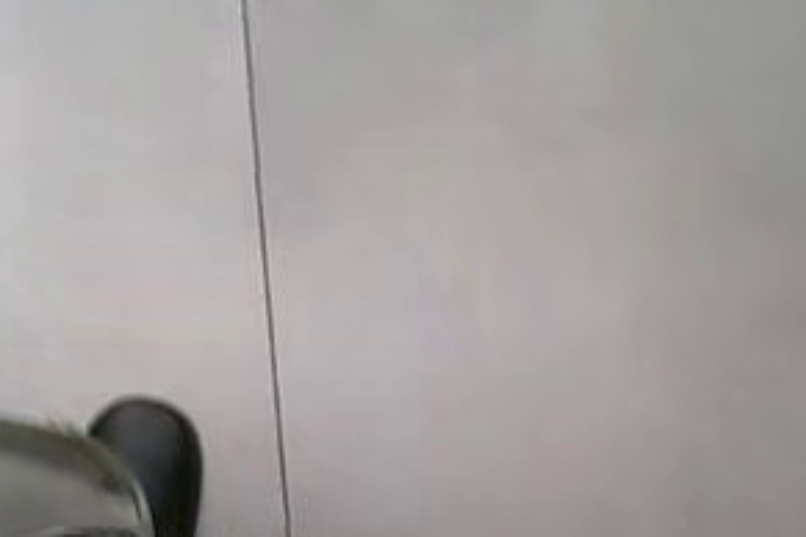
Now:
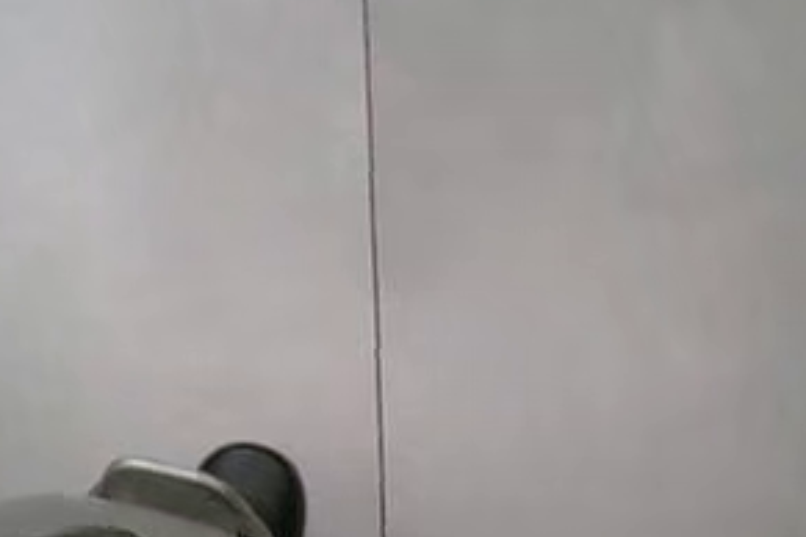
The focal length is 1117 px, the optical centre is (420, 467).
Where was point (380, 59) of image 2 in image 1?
[255, 0]
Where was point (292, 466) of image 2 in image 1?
[185, 418]
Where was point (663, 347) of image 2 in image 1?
[553, 283]
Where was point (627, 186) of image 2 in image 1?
[510, 123]
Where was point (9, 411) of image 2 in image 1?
out of view
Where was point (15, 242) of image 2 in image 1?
out of view
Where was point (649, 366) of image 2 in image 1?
[541, 303]
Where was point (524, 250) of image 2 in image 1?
[411, 190]
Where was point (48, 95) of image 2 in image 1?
out of view
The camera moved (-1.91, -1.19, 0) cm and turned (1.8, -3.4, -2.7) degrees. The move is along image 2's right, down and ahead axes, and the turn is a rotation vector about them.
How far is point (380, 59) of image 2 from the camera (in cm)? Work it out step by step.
Match in image 1: (255, 0)
Lens distortion: small
With the camera's turn undone = (255, 0) rotated by (-1.8, 3.4, 2.7) degrees = (345, 38)
Shift in x = 345 - 380 = -35 px
Pixels from centre = 345 - 420 = -75 px
Depth = (focal length · move right - pixels from centre · move ahead) / shift = (1117 · (-1.91) - (-75) · 0) / (-35) = (-2133.47 - 0) / (-35) = -2133.47 / (-35) = 61.0 cm
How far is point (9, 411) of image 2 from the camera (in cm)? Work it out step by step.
Match in image 1: out of view, so can't triangulate
Estimated depth ≈ 61.8 cm
